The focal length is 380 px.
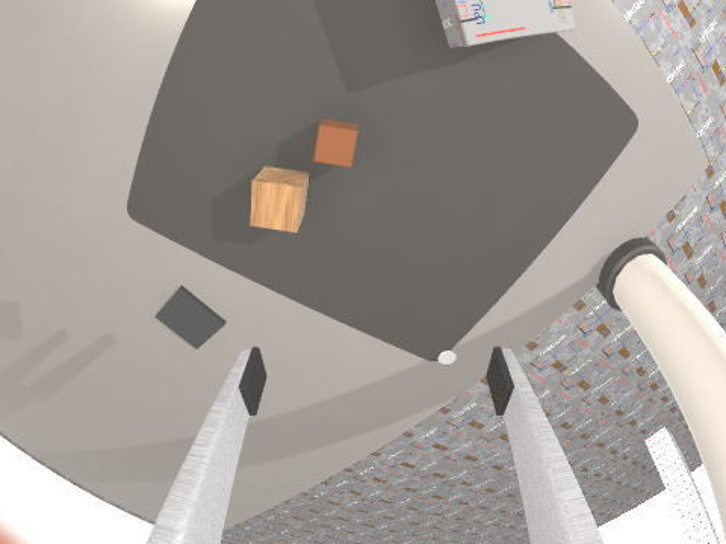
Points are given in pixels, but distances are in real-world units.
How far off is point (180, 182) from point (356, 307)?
218 mm

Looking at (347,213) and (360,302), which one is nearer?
(347,213)

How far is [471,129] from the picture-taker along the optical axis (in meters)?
0.289

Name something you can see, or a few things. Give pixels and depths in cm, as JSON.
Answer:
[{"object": "cube", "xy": [279, 198], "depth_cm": 28.5}, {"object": "tile", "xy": [189, 318], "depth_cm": 40.1}, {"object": "block", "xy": [336, 142], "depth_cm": 27.0}, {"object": "coin", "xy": [446, 357], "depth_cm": 42.8}]

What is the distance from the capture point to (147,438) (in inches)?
23.03

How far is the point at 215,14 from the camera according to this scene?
0.778 feet

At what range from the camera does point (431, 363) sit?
0.437 meters

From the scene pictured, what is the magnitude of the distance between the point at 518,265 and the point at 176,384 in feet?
1.564

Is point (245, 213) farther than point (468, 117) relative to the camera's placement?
Yes

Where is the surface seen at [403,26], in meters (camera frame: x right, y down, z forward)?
(0.031, -0.189, 0.245)

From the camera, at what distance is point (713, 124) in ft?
2.632

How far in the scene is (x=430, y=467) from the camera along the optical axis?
1.837 m

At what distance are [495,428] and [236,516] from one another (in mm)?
1288

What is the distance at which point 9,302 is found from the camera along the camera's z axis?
0.417 m

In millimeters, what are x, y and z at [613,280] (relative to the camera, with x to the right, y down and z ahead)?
(270, 9, 343)

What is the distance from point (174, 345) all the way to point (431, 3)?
0.467 m

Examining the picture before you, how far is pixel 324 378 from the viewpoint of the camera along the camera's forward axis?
45.6 cm

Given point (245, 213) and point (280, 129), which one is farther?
point (245, 213)
